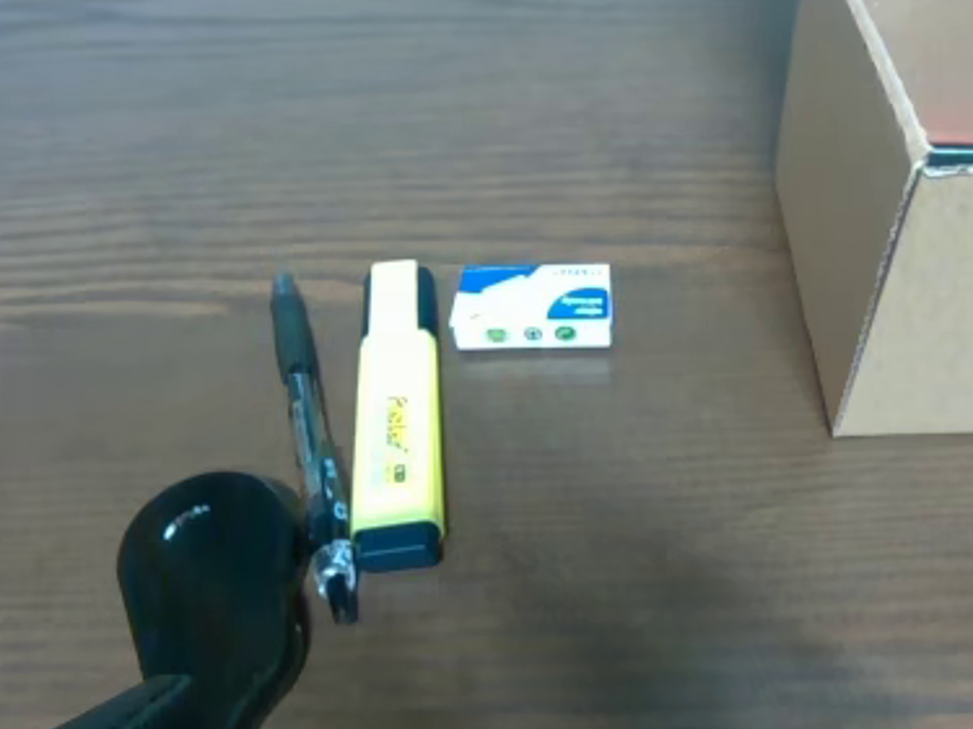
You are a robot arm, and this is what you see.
- Please report the distance between the lens and the dark pen. Use inches. Leave out the unit.
= 8.8
- how wide the yellow highlighter is, in inches? Leave out the unit.
= 1.0
- Tell me the distance between the camera and the yellow highlighter. Use inches. Leave out the unit.
= 9.8
